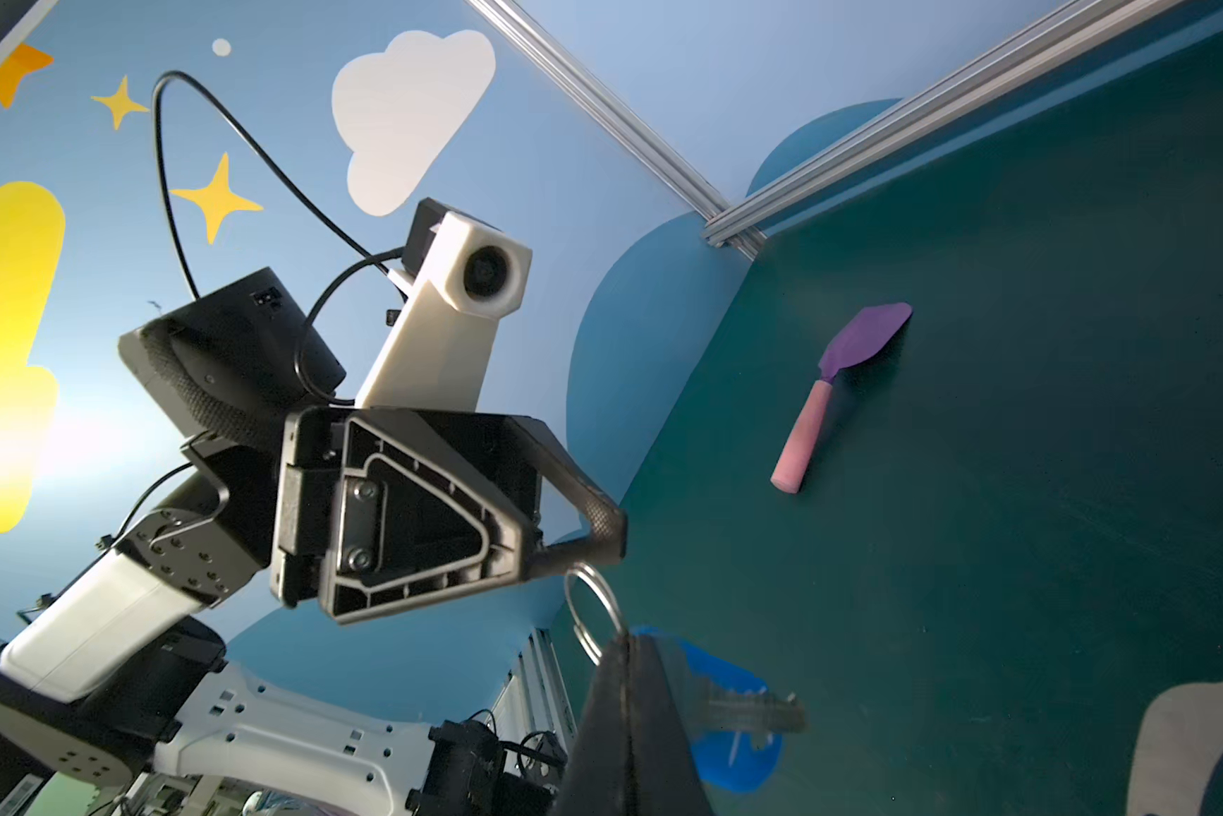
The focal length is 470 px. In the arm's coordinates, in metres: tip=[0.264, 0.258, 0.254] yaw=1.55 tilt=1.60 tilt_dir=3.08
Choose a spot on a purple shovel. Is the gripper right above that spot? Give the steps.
Purple shovel: pixel (866, 337)
Spot straight below the gripper: below the image
Error right in the image ≈ 0.105 m
Error up in the image ≈ 0.356 m
Image right, in the arm's axes = (cos(yaw), sin(yaw)) = (cos(1.55), sin(1.55)) = (0.021, 1.000)
Image up, in the arm's axes = (-sin(yaw), cos(yaw)) = (-1.000, 0.021)
Move = error right × image right + error up × image up = 0.105 × (0.021, 1.000) + 0.356 × (-1.000, 0.021) = (-0.354, 0.112) m
New position = tip + move = (0.264, 0.258) + (-0.354, 0.112) = (-0.090, 0.370) m
Distance to move = √((-0.354)² + 0.112²) = 0.371 m
Lined up (within 0.02 m)? 0.371 ≥ 0.02, so no
